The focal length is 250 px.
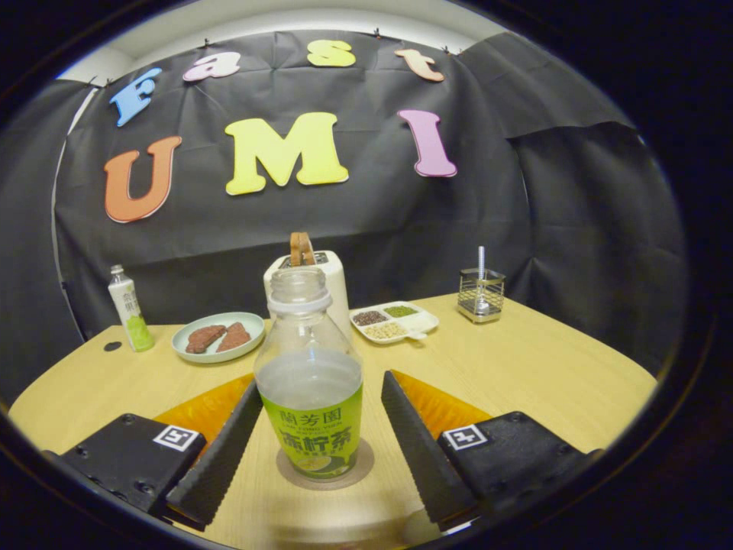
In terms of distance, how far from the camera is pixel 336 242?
64.1cm

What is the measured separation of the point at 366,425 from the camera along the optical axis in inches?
8.73

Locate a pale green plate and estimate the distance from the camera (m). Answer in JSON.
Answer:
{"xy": [217, 337], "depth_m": 0.403}

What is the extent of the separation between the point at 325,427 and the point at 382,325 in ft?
1.18

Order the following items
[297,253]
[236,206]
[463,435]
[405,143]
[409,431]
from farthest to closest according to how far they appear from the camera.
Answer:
1. [405,143]
2. [236,206]
3. [297,253]
4. [409,431]
5. [463,435]

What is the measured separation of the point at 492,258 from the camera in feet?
2.67

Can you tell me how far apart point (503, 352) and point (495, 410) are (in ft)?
0.48

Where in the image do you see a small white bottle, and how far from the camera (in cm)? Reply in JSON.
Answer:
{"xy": [130, 308], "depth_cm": 30.5}

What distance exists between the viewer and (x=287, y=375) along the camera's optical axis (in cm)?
10.4

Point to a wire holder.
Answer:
(481, 294)

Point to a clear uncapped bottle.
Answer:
(311, 382)

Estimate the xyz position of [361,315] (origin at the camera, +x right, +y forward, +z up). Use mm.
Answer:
(-9, 511, -96)

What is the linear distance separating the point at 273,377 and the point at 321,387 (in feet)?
0.08

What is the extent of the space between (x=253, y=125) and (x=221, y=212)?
1.070ft

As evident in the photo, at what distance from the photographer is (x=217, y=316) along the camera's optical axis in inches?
18.48

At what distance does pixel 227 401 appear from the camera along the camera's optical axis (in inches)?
3.72

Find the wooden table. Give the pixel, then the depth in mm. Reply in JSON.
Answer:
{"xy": [517, 373], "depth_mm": 277}

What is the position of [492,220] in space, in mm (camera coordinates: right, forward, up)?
(467, 793, 225)

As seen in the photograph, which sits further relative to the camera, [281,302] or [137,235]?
[137,235]

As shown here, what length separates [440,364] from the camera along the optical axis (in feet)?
1.09

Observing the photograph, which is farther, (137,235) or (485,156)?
(485,156)

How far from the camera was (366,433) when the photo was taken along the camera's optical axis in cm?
20.9

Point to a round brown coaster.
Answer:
(362,466)
